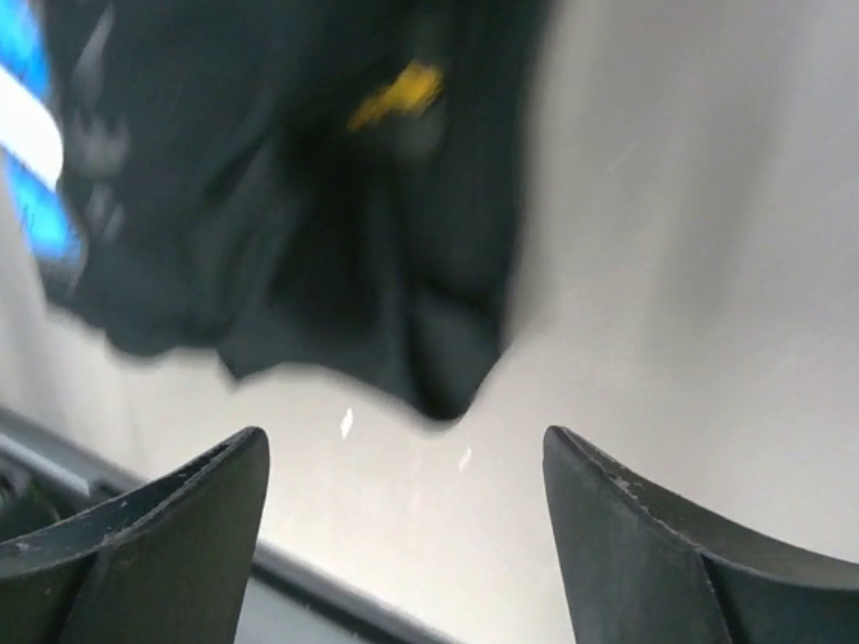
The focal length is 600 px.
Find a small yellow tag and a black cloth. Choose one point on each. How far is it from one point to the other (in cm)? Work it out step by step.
Small yellow tag: pixel (417, 87), depth: about 19.1 cm
Black cloth: pixel (265, 243), depth: about 18.4 cm
Gap across the image: about 7.0 cm
Depth gap = 19.1 - 18.4 = 0.7 cm
Total distance = sqrt(gap across the image^2 + depth gap^2) = sqrt(7.0^2 + 0.7^2) = 7.0 cm
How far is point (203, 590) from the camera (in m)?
0.10
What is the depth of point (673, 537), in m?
0.08
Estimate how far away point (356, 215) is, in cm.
20.9
